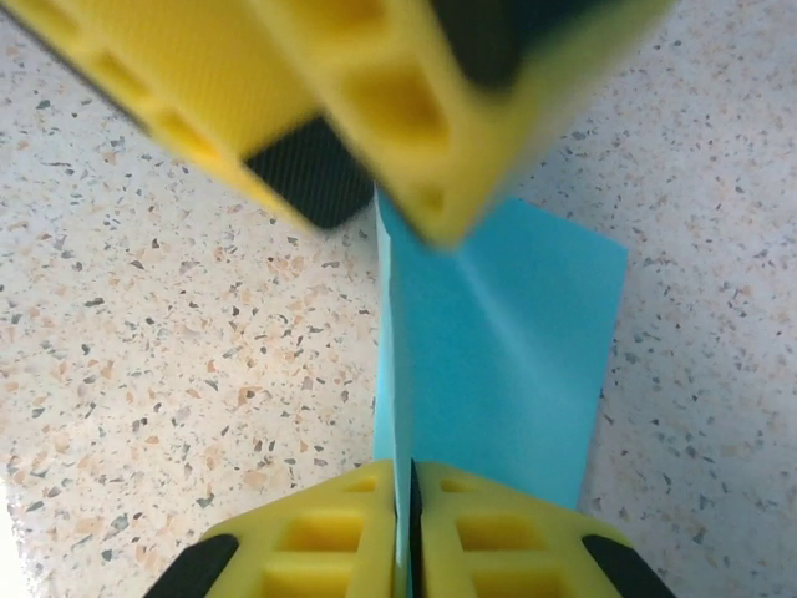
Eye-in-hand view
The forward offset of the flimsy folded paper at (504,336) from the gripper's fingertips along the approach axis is 50 millimeters.
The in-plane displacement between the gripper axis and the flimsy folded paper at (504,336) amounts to 27 millimeters right and 4 millimeters up.
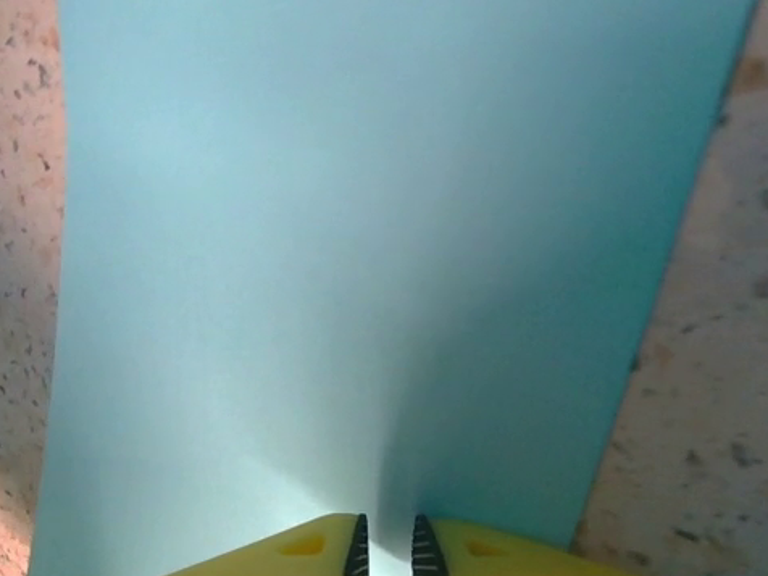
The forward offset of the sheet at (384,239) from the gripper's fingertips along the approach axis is 7 millimeters.
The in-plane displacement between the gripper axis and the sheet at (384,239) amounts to 2 millimeters left and 45 millimeters up.
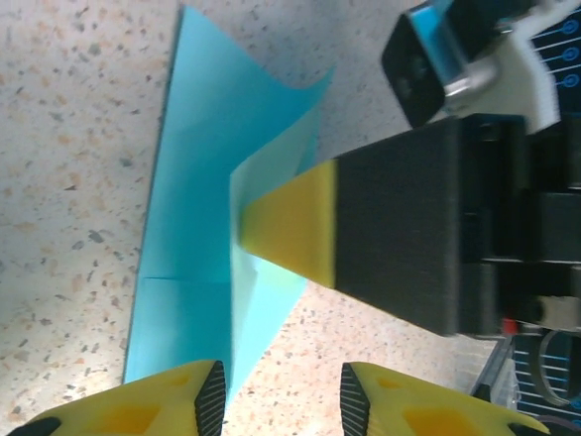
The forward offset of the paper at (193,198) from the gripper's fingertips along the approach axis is 70 millimeters.
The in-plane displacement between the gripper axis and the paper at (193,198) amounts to 35 millimeters left and 19 millimeters up.
